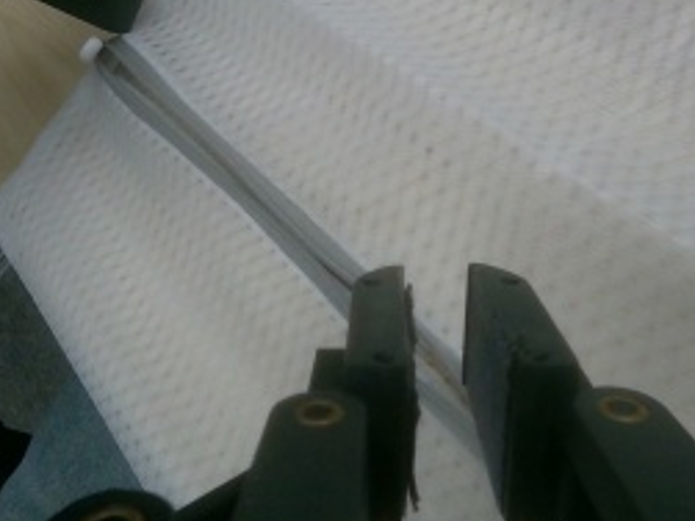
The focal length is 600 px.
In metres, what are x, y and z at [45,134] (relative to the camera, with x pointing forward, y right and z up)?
(0.255, -0.124, 0.052)

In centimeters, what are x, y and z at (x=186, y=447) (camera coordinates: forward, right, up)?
(18.9, -5.0, -5.8)

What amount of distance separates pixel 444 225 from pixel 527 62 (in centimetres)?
5.8

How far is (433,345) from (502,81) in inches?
3.35

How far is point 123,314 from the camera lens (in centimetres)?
21.2

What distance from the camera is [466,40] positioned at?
19.6cm

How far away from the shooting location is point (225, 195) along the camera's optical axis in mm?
214

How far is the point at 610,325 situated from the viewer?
15.1 centimetres

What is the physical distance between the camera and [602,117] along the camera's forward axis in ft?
0.56

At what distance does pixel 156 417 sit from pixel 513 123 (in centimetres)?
14.5

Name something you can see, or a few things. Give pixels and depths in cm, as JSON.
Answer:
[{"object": "zipper", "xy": [225, 164], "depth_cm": 21.9}]

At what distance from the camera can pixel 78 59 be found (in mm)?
274

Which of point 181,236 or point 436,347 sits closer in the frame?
point 436,347

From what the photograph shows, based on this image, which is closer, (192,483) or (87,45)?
(192,483)

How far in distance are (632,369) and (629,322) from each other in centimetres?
1.2

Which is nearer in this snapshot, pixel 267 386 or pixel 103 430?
pixel 267 386

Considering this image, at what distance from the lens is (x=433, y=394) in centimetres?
16.3

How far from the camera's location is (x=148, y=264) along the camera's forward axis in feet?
0.71
